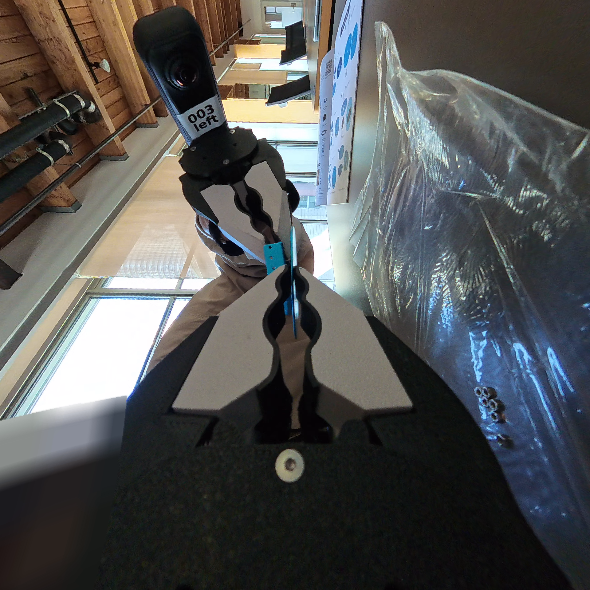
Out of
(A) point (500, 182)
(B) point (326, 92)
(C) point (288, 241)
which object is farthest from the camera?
(B) point (326, 92)

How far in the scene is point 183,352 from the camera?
0.080 m

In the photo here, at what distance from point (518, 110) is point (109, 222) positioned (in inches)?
132.97

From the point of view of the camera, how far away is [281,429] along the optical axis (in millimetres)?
321

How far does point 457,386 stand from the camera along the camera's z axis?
0.119 m

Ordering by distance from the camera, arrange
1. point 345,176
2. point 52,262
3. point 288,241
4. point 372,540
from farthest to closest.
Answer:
point 52,262 > point 345,176 > point 288,241 > point 372,540

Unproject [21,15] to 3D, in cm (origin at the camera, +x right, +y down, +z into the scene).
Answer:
(-265.0, -271.0, 239.7)

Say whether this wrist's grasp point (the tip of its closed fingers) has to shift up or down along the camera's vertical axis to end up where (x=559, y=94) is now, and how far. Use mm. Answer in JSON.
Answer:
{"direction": "up", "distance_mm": 45}

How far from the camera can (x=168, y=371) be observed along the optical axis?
0.073 metres

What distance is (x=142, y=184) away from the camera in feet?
10.485

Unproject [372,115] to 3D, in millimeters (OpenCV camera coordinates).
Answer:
(80, -185, 255)

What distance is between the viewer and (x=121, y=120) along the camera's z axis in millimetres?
3763

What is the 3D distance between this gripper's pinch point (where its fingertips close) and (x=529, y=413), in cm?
11.9

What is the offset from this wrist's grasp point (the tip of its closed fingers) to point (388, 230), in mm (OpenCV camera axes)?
(79, -38, 54)

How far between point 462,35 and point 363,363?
16.2 cm

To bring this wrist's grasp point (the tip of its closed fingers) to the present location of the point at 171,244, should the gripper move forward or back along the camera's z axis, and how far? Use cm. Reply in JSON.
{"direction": "forward", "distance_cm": 244.8}

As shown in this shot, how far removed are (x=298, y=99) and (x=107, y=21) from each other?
2.683 metres

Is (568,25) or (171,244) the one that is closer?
(568,25)

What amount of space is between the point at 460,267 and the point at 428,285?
0.028m

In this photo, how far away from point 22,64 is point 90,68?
959mm

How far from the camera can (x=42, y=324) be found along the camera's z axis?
1.962m

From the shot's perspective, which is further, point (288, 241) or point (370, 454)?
point (288, 241)

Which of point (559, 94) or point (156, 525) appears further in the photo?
point (559, 94)

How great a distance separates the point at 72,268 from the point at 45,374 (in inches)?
35.47

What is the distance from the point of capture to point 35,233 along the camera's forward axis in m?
2.426

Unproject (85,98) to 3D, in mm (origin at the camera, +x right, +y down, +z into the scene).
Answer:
(-2221, -2078, 2621)

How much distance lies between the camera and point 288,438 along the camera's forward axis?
32.6 centimetres
